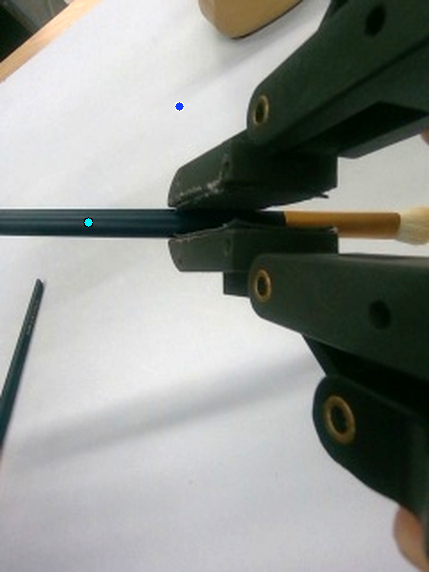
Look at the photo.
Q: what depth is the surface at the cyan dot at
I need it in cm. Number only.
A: 10.4
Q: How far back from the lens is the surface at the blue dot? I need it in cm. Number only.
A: 26.0
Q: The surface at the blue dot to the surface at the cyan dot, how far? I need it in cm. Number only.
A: 18.9
